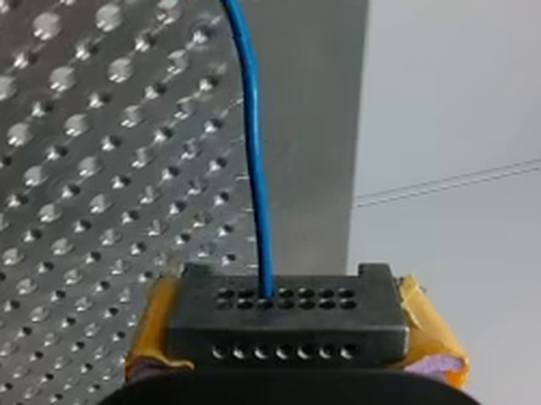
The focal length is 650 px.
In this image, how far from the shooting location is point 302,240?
1.040ft

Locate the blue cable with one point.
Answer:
(251, 117)

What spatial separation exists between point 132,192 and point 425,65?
3.131ft

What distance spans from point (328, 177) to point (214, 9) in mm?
99

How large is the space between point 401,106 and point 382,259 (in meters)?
0.281

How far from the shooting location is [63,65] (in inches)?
8.78

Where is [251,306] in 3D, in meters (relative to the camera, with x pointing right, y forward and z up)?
(-0.003, 0.113, -0.018)

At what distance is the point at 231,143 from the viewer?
0.266 meters

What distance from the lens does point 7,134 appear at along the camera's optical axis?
23.5 centimetres

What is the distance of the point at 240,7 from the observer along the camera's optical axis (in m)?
0.226

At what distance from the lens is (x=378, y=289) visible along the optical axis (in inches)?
4.62

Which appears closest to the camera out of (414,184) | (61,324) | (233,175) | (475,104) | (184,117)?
(184,117)

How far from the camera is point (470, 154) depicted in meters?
1.309

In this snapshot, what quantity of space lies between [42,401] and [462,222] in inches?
40.12

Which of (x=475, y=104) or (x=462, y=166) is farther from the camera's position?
(x=462, y=166)

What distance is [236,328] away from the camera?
0.349 feet

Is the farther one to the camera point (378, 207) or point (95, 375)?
point (378, 207)

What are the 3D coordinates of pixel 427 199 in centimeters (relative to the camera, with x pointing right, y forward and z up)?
(31.4, 129.2, 0.6)
